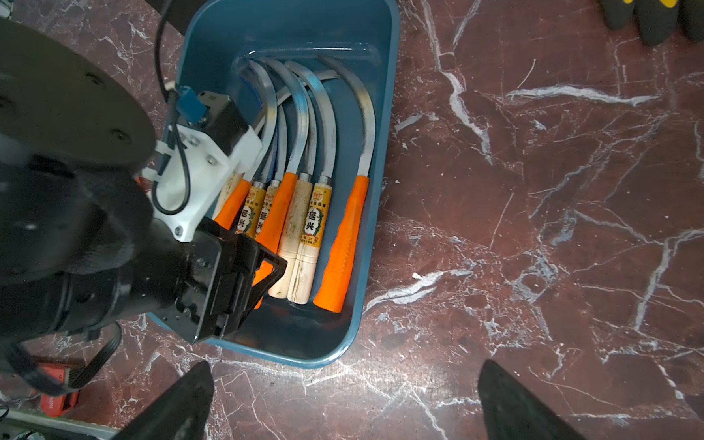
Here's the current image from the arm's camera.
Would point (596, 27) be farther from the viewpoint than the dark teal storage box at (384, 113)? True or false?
true
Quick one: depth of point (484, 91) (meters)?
0.304 meters
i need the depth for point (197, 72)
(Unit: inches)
12.6 inches
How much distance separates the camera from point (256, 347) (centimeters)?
24.8 centimeters
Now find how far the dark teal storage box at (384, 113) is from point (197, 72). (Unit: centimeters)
24.3 centimeters
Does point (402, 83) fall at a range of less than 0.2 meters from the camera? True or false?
false
